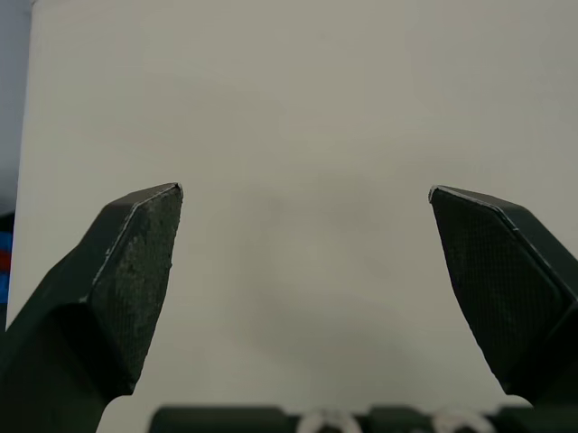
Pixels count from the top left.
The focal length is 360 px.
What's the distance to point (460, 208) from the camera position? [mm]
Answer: 83 millimetres.
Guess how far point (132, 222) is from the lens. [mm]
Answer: 66 millimetres.
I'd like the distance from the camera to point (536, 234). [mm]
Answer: 65 millimetres.
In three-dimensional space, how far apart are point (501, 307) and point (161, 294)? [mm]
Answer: 72 millimetres.
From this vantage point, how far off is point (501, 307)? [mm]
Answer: 67 millimetres.
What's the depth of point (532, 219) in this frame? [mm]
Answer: 68 millimetres.
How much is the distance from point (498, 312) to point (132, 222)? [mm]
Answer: 73 millimetres.
